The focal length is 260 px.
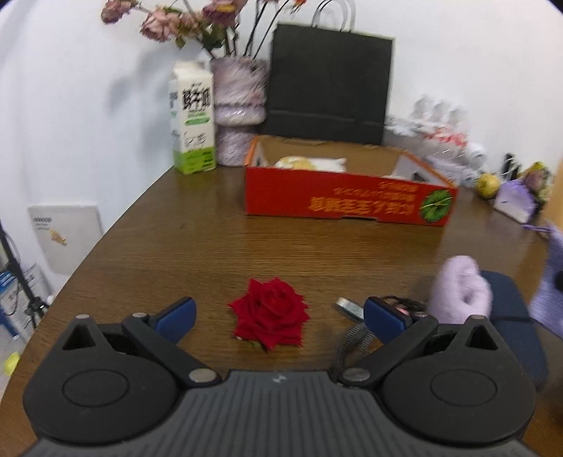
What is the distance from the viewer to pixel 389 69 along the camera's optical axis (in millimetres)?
428

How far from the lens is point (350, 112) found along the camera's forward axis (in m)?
0.49

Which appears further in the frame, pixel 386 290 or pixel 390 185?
pixel 390 185

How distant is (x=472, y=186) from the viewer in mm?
604

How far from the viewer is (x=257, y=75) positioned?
455 mm

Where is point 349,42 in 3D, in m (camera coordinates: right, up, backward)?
(0.140, 0.389, -0.414)

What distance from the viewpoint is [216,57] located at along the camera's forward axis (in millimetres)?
428

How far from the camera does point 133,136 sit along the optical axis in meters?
0.60

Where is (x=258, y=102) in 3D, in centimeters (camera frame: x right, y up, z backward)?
(-4.4, 26.9, -48.6)

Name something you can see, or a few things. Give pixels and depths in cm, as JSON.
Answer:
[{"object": "red rose", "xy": [270, 318], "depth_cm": 17.4}, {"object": "milk carton", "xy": [193, 117], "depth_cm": 44.8}, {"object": "open red cardboard box", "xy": [347, 196], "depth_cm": 33.9}]

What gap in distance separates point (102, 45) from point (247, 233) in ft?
2.30

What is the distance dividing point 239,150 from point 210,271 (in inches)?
13.81

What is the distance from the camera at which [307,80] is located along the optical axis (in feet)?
1.51

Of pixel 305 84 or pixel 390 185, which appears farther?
pixel 305 84

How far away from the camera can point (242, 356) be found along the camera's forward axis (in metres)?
0.17

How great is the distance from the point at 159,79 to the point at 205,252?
1.750 ft

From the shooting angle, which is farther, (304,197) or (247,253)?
(304,197)

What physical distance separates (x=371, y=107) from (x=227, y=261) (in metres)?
0.44
